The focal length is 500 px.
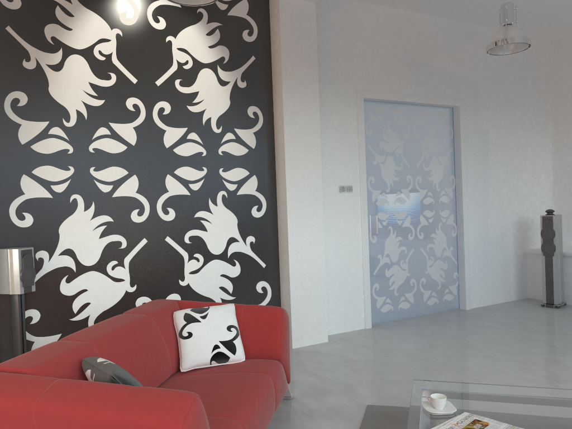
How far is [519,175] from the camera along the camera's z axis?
6.52 meters

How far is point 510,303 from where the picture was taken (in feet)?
20.7

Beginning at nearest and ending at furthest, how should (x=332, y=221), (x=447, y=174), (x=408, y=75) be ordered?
(x=332, y=221) < (x=408, y=75) < (x=447, y=174)

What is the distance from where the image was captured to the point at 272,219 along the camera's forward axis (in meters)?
4.79

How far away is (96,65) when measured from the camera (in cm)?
404

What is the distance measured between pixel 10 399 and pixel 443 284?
16.7ft

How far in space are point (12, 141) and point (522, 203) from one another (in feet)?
19.4

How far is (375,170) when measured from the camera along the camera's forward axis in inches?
217

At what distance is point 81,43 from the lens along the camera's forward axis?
3.98 meters

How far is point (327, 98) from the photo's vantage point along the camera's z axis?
5099 millimetres

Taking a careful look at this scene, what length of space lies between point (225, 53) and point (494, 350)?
11.8 ft

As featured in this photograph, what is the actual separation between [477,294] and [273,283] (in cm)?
285

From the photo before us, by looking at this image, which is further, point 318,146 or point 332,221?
point 332,221

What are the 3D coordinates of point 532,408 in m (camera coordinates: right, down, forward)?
(1.22, 0.96, 2.46)

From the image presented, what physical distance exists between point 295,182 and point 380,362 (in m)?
1.78

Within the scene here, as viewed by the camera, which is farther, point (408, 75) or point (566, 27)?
point (566, 27)

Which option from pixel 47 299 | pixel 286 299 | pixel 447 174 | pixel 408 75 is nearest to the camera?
pixel 47 299

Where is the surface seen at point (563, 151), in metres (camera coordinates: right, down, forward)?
(3.75, -0.85, 6.70)

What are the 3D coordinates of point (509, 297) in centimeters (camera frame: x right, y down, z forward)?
(289, 107, 641)

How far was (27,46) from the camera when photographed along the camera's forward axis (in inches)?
150

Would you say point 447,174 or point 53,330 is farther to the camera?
point 447,174

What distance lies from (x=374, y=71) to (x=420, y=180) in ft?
4.55

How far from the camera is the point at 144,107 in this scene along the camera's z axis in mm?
4222
